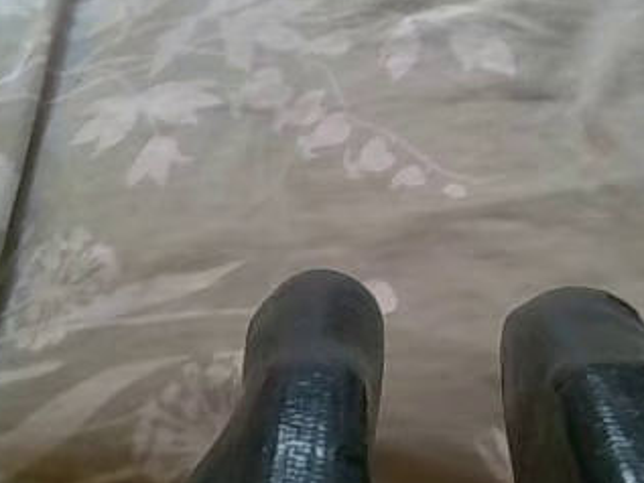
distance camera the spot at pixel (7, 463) 35.3 cm
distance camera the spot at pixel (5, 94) 44.1 cm
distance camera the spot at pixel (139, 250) 38.2 cm
